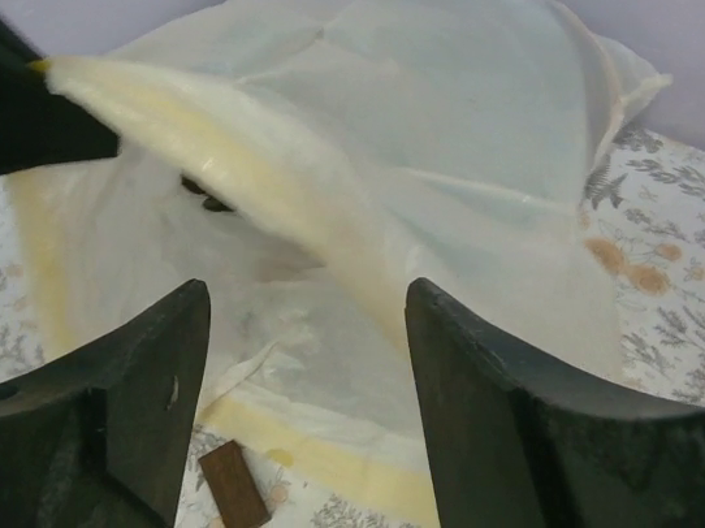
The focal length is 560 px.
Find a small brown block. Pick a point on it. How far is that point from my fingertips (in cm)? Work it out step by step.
Where the fingertips would meet: pixel (306, 291), depth ~ 14.9 cm
Small brown block: pixel (233, 485), depth ~ 39.3 cm
Forward = object depth - fingertip depth = 39.3 - 14.9 = 24.4 cm
Right of the fingertips ~ -5.3 cm
Down from the fingertips ~ 16.6 cm
Straight-line distance = sqrt(forward**2 + right**2 + down**2) = sqrt(24.4**2 + (-5.3)**2 + 16.6**2) = 30.0 cm
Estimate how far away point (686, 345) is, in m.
0.430
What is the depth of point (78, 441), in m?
0.067
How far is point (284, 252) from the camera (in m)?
0.534
